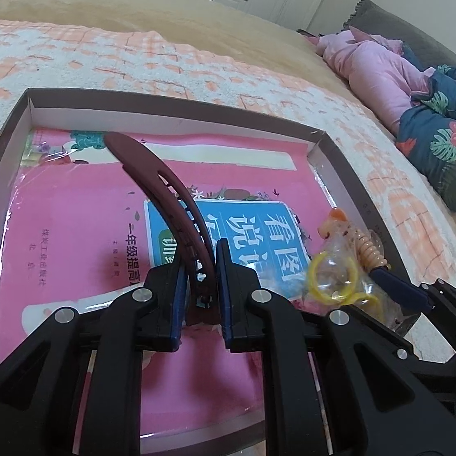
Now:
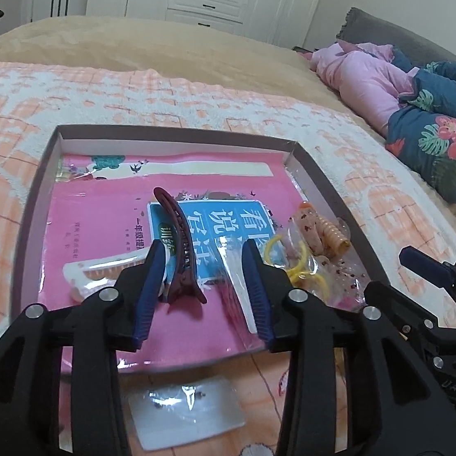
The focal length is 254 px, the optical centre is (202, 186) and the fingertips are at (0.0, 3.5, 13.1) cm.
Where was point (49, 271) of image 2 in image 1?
[4, 304]
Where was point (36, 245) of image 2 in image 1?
out of view
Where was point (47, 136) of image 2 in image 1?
[15, 102]
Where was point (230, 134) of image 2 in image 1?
[247, 114]
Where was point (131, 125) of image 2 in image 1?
[125, 92]
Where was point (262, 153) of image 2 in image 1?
[283, 141]
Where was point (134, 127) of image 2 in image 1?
[127, 95]
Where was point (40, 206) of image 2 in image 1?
out of view
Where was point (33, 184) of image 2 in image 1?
out of view
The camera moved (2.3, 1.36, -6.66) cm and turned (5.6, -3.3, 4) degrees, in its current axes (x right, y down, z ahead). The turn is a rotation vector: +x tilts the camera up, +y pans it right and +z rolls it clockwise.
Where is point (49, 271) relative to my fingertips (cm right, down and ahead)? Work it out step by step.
In image 1: (4, 304)
Lens distortion: too large to triangulate
Depth by eye ≈ 16.0 cm
Right of the camera ≈ -11.6 cm
Down from the camera ≈ 6.5 cm
Offset = (right, down, depth) - fingertips = (-11.6, 6.5, 16.0) - (0.0, 3.5, 13.1) = (-11.6, 3.0, 2.9) cm
Would closing now pinch that exact spot? no
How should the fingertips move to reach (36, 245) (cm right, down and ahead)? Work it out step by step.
In image 1: out of view, so can't triangulate
Depth by eye ≈ 16.1 cm
Right of the camera ≈ -12.7 cm
Down from the camera ≈ 4.5 cm
Offset = (right, down, depth) - fingertips = (-12.7, 4.5, 16.1) - (0.0, 3.5, 13.1) = (-12.7, 1.0, 3.0) cm
Would closing now pinch that exact spot? no
